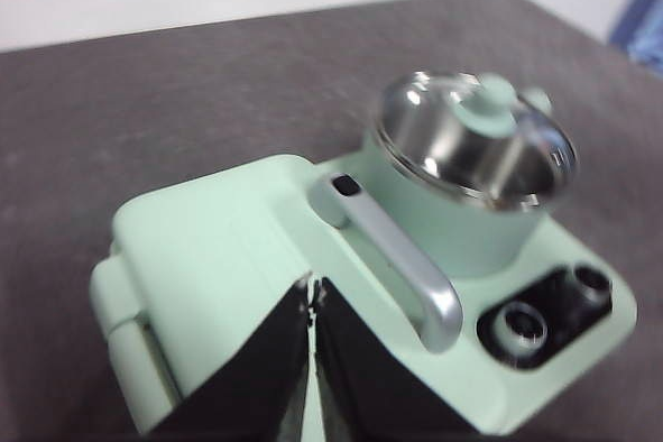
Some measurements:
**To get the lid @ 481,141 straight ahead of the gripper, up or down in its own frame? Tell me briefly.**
The gripper should go down.

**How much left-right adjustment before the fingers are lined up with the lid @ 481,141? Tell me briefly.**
That's 12.5 cm to the right.

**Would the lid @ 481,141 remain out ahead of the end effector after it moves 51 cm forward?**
Nope.

